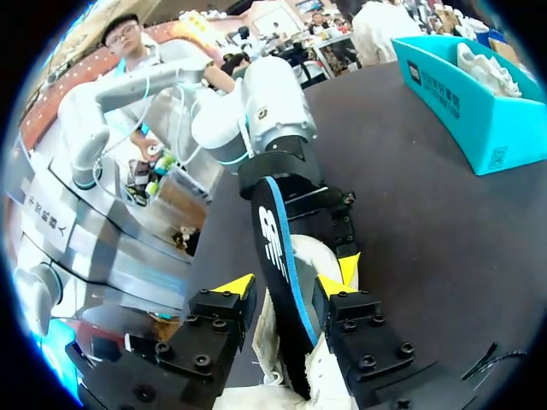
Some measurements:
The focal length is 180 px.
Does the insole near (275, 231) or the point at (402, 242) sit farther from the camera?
The point at (402, 242)

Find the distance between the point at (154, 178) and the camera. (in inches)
About 66.3 inches

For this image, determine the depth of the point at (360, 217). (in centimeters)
About 25.0 centimeters

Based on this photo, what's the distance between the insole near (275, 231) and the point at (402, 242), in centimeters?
About 17.6 centimeters

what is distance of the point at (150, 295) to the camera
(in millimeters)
About 517 millimeters

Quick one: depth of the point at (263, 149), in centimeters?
About 23.8 centimeters

